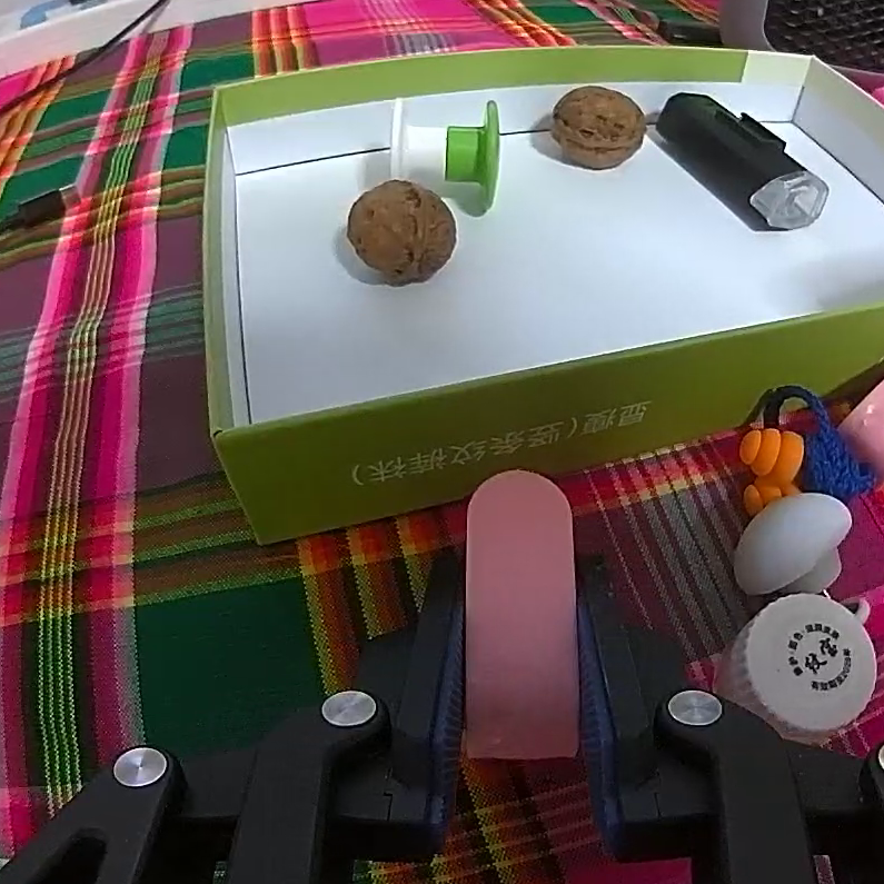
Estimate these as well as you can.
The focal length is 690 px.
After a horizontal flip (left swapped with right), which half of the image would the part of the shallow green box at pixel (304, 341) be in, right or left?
Right
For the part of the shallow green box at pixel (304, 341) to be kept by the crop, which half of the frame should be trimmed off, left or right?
Right
